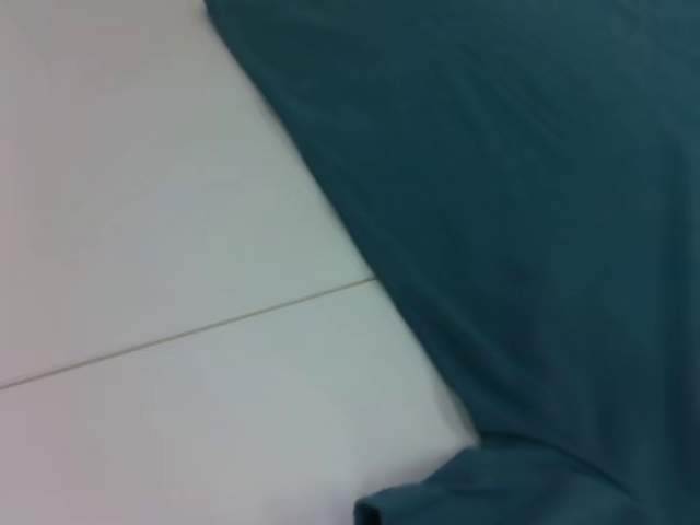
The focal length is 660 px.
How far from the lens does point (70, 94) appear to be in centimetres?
45.2

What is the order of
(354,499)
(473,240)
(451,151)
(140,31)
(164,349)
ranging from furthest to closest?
(140,31) → (451,151) → (473,240) → (164,349) → (354,499)

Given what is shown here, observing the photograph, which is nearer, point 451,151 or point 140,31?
point 451,151

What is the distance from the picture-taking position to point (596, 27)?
1.831ft

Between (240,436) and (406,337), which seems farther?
(406,337)

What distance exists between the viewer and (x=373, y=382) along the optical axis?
311 mm

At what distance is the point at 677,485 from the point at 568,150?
0.755 ft

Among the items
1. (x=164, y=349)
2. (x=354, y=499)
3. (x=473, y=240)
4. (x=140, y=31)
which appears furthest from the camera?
(x=140, y=31)

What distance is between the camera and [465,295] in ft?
1.138

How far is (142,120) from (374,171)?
15.7 cm

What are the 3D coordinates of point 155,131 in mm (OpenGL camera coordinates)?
(-120, 87, -430)

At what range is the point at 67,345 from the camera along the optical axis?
315mm

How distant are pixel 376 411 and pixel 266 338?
0.214 ft

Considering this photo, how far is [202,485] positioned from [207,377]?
0.168ft

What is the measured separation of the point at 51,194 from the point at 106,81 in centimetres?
11.8

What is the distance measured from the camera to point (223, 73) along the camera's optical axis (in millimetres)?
482

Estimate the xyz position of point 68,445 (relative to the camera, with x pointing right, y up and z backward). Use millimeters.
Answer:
(-114, -75, -281)

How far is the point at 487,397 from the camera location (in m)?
0.308

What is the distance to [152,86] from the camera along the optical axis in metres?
0.464

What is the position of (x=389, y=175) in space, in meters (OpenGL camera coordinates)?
(0.029, 0.056, -0.409)

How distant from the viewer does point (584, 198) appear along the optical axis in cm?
40.6

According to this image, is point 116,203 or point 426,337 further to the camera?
point 116,203

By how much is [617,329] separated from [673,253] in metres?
0.074
